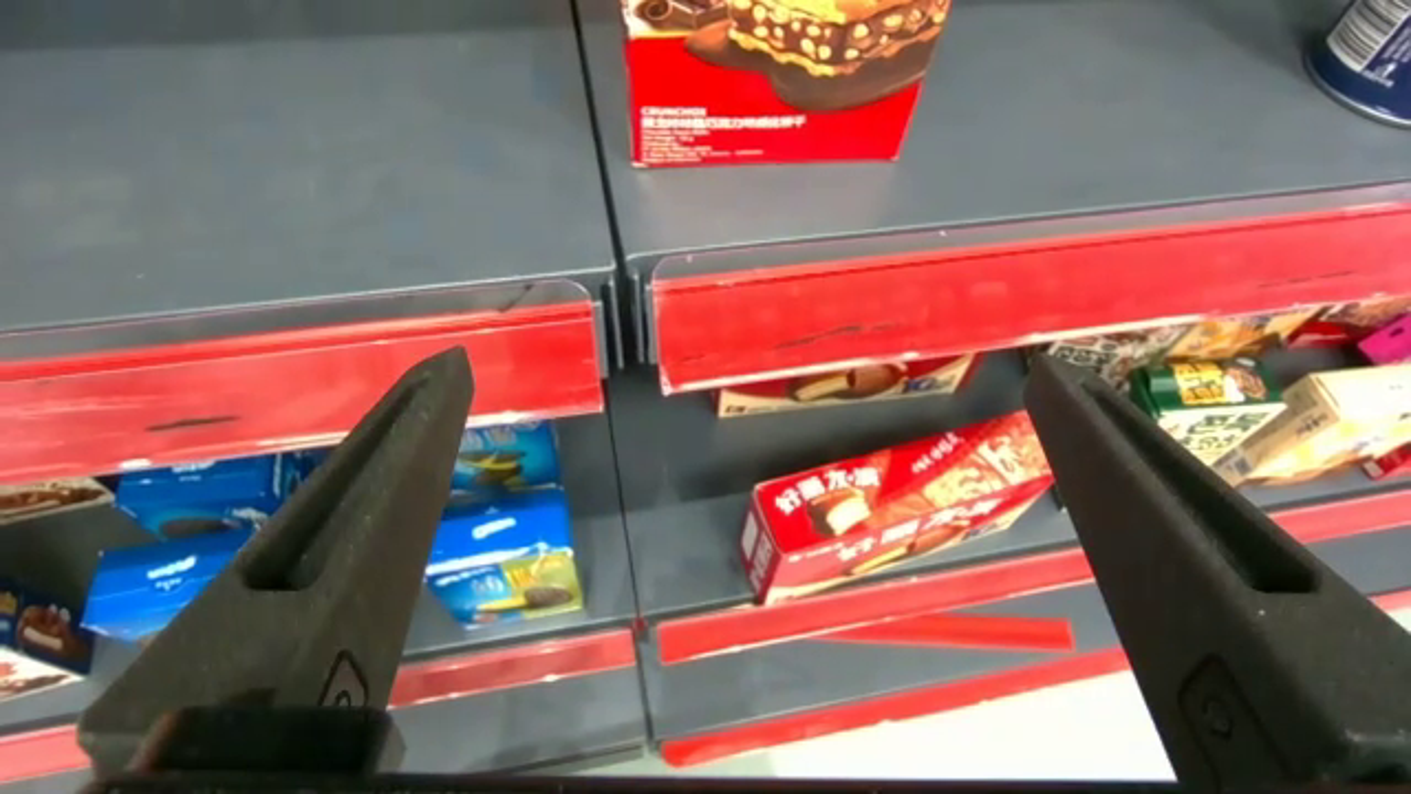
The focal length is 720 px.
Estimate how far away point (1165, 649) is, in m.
0.09
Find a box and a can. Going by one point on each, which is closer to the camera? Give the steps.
Box: pixel (772, 80), depth ~ 23.4 cm
Can: pixel (1359, 56), depth ~ 29.8 cm
Compare the depths: 23.4 < 29.8
Closer to the camera: box
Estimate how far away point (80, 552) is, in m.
0.55
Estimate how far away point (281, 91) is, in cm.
26.8
